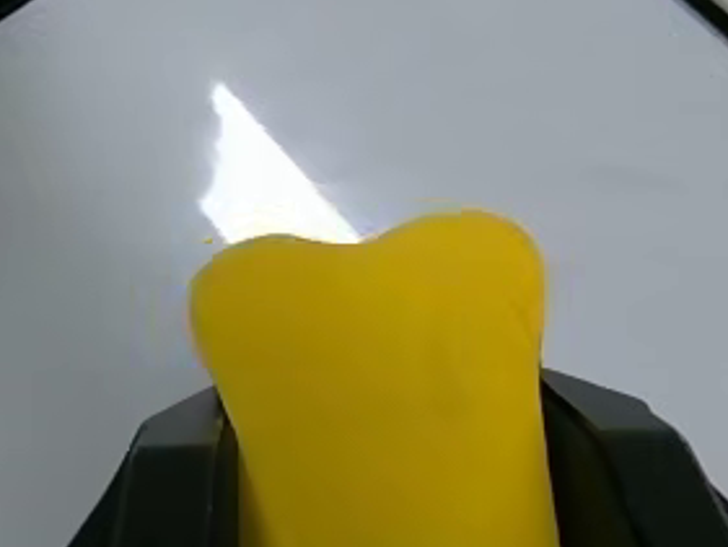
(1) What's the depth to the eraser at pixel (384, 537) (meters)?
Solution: 0.082
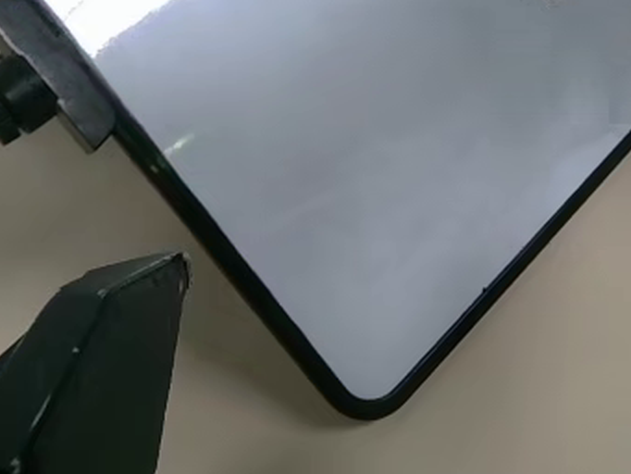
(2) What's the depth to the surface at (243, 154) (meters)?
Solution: 0.127
